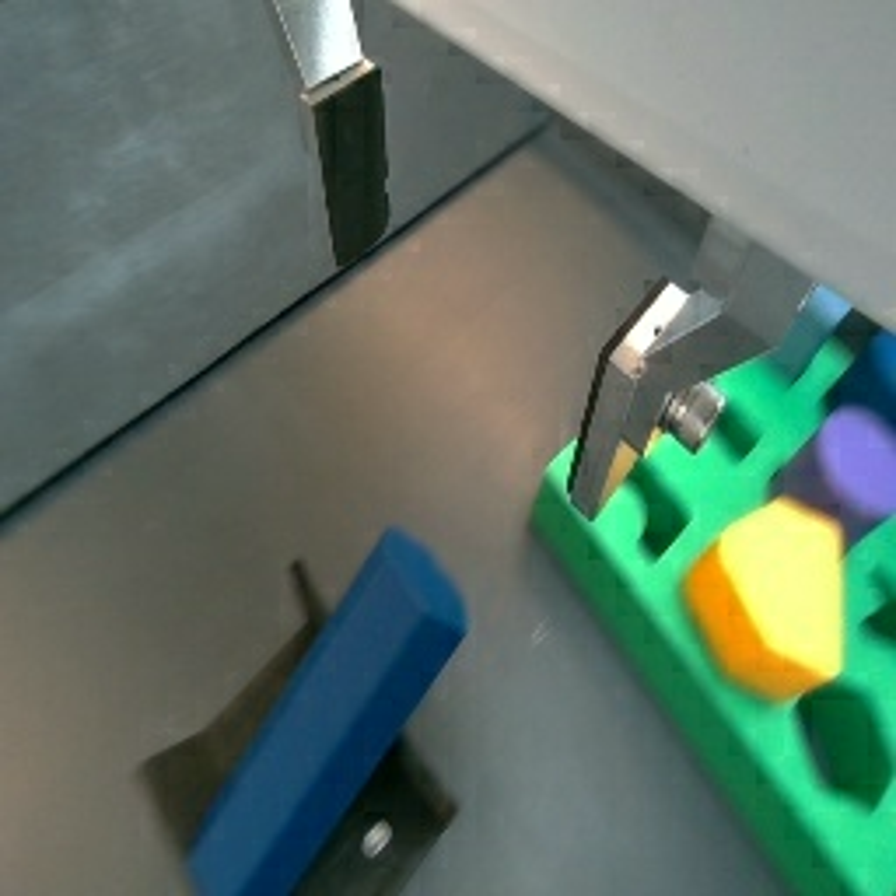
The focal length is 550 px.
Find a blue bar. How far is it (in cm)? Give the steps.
Position in the image: (397, 628)
Edges: (282, 700), (377, 759)
Span in pixels = √((377 − 282)² + (759 − 700)²) = 112 px
Real span ≈ 4.6 cm
Depth = focal length × real span / span in pixels = 550 × 4.6 / 112 = 22.6 cm
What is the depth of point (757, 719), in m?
0.29
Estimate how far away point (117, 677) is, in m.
0.32
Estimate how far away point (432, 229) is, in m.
0.49
